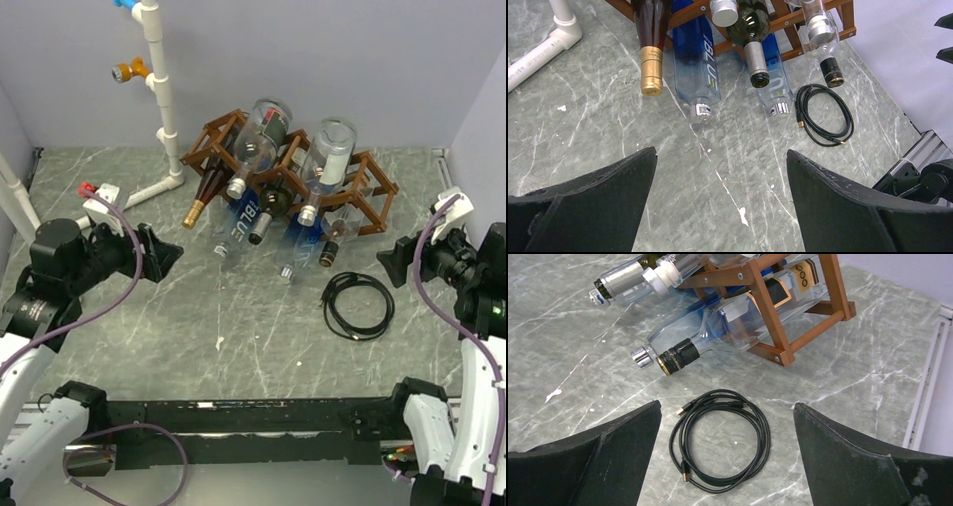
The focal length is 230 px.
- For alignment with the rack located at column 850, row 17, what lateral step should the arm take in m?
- Right: 0.230 m
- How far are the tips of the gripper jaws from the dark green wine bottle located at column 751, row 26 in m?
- Roughly 0.273 m
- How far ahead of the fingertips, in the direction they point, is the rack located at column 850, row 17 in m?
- Roughly 0.351 m
